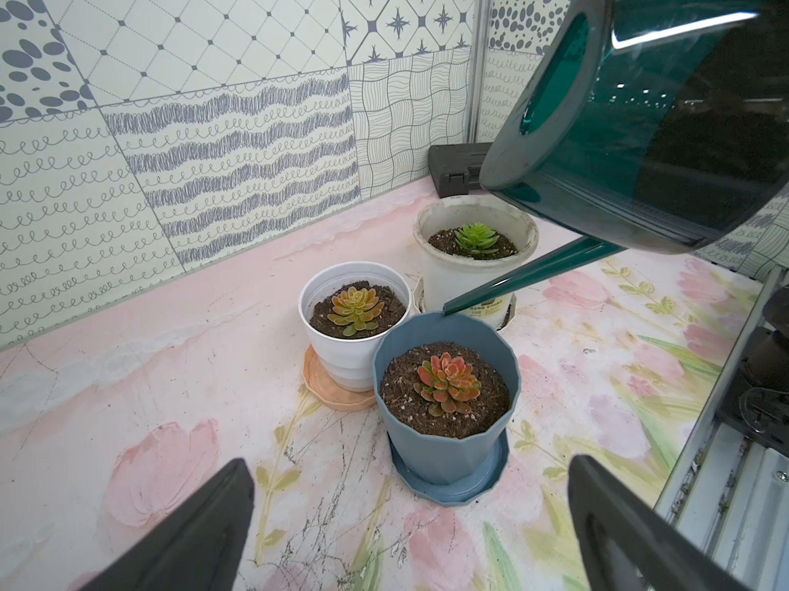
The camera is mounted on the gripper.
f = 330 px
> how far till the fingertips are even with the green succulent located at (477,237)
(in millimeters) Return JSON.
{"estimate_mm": 383}
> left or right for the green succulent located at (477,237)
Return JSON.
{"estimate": "right"}
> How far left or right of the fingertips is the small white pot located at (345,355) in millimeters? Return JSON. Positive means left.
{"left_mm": 69}
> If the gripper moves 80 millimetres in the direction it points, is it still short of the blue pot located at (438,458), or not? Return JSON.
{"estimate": true}
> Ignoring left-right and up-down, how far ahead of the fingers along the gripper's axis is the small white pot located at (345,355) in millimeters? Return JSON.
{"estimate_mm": 224}
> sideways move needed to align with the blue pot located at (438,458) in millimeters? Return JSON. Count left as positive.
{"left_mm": -23}
